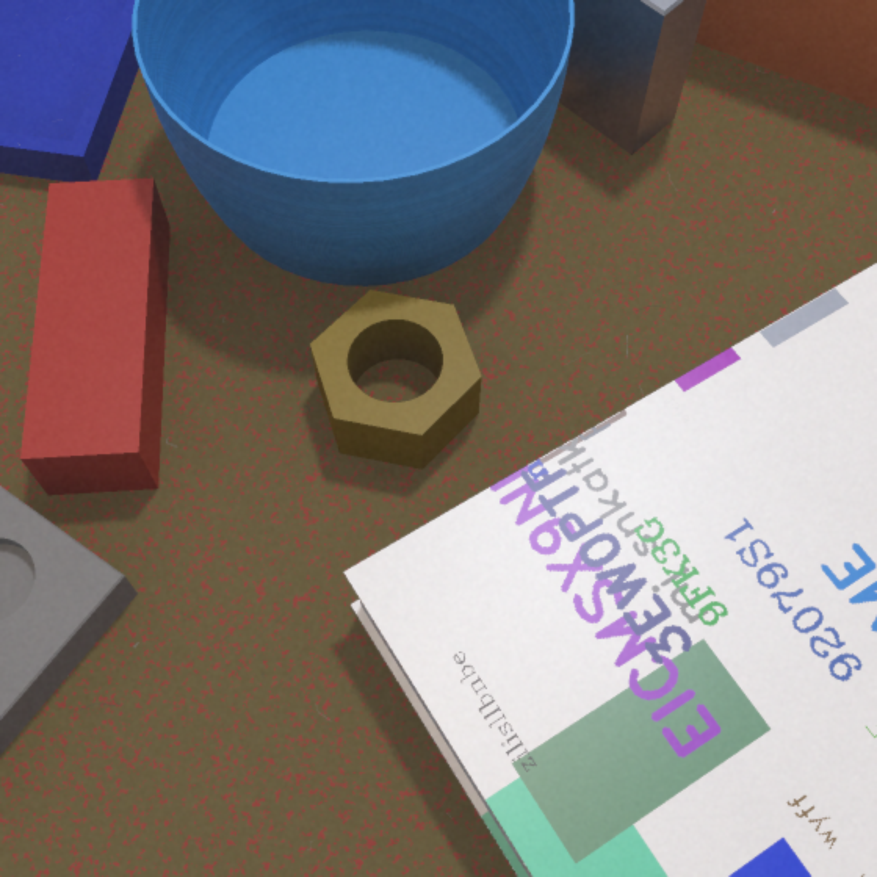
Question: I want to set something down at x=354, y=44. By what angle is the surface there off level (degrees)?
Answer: 0

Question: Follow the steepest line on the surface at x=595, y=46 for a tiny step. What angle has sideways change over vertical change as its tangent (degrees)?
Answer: 0

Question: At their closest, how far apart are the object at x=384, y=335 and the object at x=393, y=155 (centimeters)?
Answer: 0.9

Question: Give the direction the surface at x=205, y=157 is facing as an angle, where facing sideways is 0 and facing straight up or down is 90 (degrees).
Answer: 2

